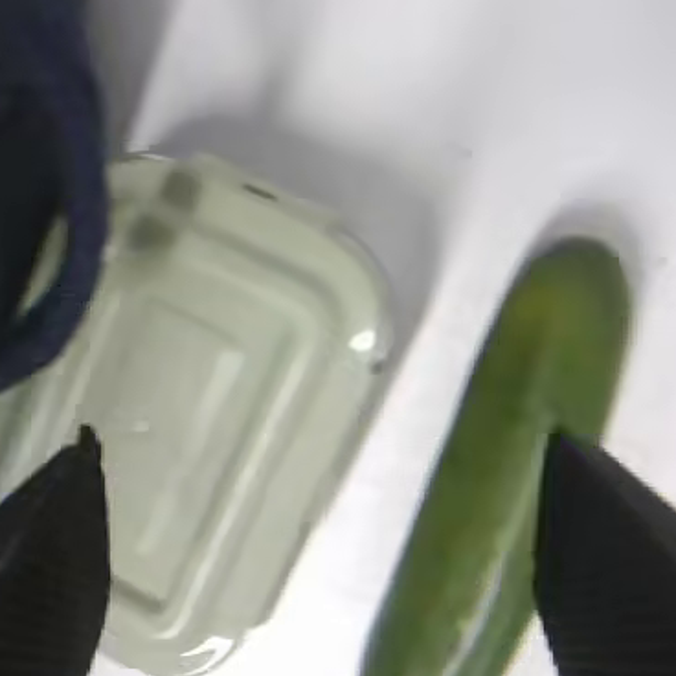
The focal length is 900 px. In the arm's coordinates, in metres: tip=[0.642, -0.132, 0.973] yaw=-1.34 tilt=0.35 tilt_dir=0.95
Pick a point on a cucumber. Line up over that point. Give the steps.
Cucumber: pixel (458, 607)
Where the gripper would land: (436, 303)
Offset right in the picture ~ 0.012 m
Offset up in the picture ~ -0.082 m
Picture right, in the arm's axes = (cos(yaw), sin(yaw)) = (cos(-1.34), sin(-1.34)) = (0.229, -0.973)
Picture up, in the arm's axes = (-sin(yaw), cos(yaw)) = (0.973, 0.229)
Move = offset right * picture right + offset up * picture up = 0.012 * (0.229, -0.973) + (-0.082) * (0.973, 0.229) = (-0.077, -0.030) m
New position = tip + move = (0.642, -0.132) + (-0.077, -0.030) = (0.565, -0.162) m
Length of the move = sqrt((-0.077)**2 + (-0.030)**2) = 0.083 m
Lined up already (within 0.02 m)? 0.083 >= 0.02, so no
